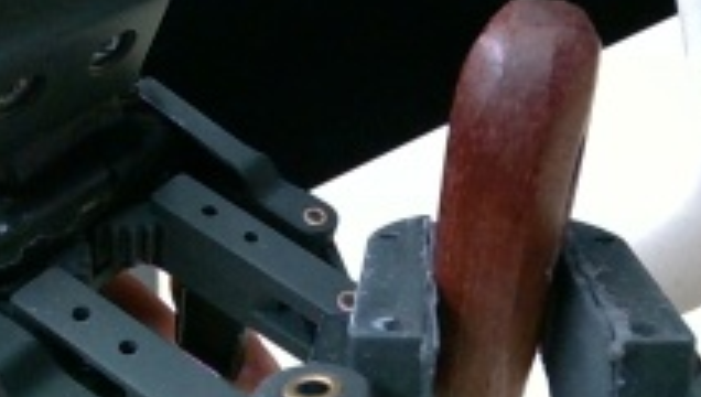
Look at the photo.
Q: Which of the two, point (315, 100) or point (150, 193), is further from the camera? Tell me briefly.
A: Point (315, 100).
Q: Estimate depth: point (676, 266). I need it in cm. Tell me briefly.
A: Somewhere near 16.9 cm.
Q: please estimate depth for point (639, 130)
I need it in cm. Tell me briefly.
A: That's 46.2 cm.
